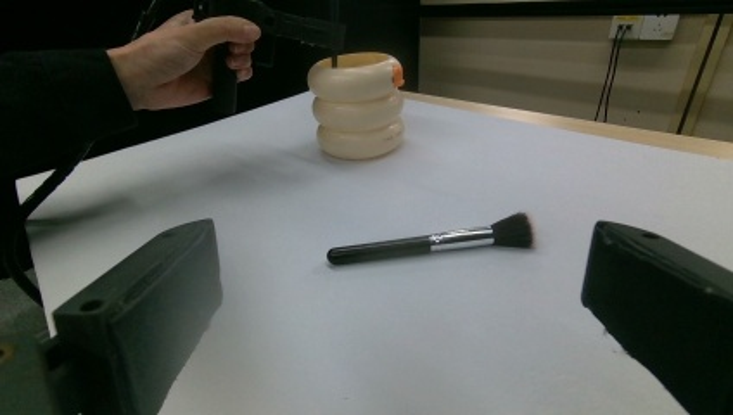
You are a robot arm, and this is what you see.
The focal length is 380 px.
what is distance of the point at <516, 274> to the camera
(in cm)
That's 24.4 cm.
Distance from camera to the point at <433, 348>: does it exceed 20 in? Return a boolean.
false
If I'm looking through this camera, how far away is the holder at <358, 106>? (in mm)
Its depth is about 382 mm.
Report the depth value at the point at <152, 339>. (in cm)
The point at <152, 339> sits about 6.3 cm away.
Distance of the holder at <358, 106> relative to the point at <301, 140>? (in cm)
About 13.2 cm.
